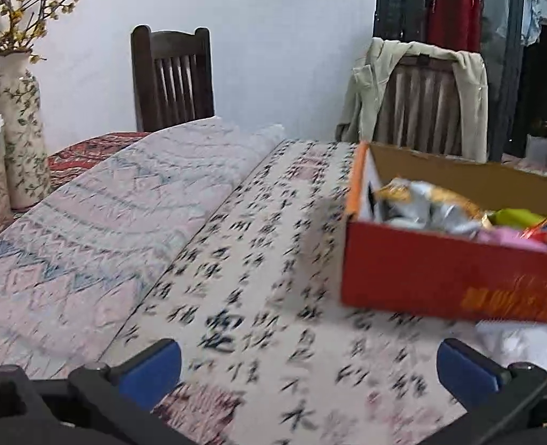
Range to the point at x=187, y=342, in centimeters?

24.7

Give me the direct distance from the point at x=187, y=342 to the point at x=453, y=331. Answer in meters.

0.183

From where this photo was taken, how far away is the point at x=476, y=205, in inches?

17.3

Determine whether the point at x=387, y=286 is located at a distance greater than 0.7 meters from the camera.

No.

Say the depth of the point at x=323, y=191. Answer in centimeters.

49.4

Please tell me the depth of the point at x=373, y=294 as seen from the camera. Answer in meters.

0.272

